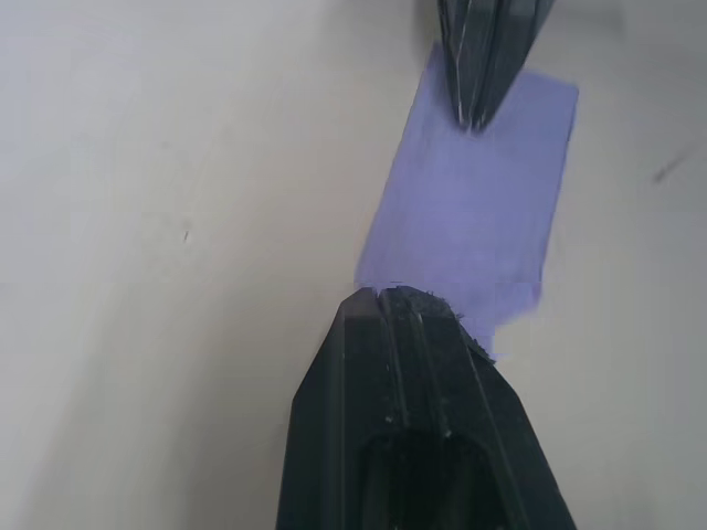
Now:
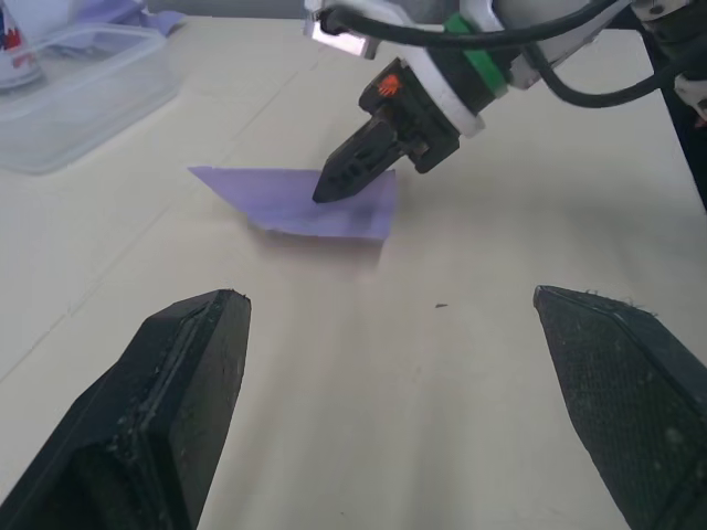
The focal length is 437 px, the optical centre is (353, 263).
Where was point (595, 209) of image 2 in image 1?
out of view
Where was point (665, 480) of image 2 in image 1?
on the gripper
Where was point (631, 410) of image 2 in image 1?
on the gripper
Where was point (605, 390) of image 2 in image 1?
on the gripper
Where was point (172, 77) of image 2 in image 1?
out of view
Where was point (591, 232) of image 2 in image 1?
out of view
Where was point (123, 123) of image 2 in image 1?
out of view
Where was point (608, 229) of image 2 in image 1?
out of view
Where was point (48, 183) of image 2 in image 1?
out of view
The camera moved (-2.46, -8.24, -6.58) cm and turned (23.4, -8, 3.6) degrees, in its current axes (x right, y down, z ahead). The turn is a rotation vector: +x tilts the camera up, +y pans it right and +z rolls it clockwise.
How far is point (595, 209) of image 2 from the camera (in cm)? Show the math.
Same point in image 1: out of view, so can't triangulate
Depth by eye ≈ 29.6 cm
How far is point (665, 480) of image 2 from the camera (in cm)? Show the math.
Same point in image 1: it moves with the camera, so can't triangulate
Depth by eye ≈ 6.0 cm
